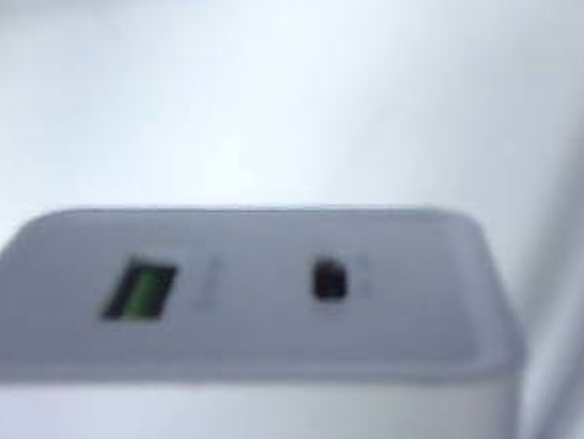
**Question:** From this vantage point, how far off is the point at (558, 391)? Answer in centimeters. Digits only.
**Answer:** 16.2

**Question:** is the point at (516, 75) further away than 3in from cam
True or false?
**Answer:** true

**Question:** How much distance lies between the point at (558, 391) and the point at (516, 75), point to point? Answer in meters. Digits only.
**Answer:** 0.058

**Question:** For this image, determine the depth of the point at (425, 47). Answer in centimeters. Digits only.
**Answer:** 14.0

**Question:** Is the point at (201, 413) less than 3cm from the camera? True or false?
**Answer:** false

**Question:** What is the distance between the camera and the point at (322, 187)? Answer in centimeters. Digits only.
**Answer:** 15.1

